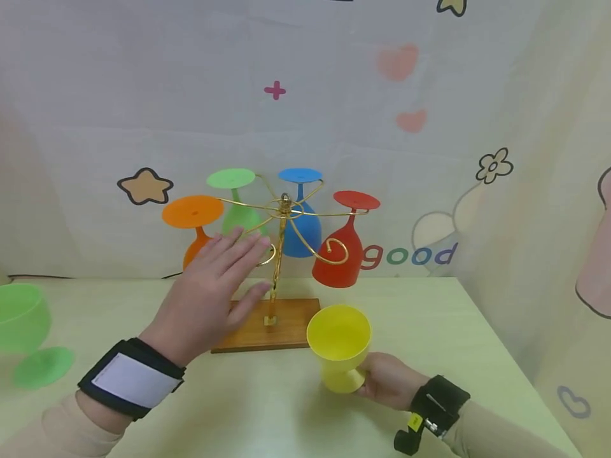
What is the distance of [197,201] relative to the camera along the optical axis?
1.515 feet

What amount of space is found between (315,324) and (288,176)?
10.96 inches

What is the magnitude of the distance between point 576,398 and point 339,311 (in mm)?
462

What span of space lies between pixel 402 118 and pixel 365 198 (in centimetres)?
22.4

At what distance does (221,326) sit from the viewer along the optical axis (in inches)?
13.62

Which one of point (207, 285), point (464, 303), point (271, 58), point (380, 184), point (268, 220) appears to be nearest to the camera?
point (207, 285)

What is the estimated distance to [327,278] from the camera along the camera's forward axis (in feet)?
1.875

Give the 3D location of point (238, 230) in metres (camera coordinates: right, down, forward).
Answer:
(-0.080, 0.002, 0.403)

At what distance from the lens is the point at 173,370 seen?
332 mm

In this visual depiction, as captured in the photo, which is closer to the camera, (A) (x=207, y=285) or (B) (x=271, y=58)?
(A) (x=207, y=285)

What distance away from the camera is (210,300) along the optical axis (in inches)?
13.38

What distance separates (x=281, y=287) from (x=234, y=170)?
0.334 m

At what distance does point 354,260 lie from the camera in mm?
558

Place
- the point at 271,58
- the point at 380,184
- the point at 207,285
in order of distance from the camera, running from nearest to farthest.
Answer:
1. the point at 207,285
2. the point at 271,58
3. the point at 380,184

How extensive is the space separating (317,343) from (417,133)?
0.473m

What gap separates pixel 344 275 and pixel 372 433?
269 millimetres

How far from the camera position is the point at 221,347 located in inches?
24.32

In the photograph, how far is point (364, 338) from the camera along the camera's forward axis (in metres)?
0.447

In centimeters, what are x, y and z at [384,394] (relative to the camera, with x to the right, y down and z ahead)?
(11.7, 27.1, 47.1)

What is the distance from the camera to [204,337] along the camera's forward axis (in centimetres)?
33.7

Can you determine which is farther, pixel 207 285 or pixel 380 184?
pixel 380 184

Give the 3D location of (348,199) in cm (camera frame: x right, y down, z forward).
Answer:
(6.8, -5.2, 51.2)

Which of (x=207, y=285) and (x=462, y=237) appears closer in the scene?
(x=207, y=285)
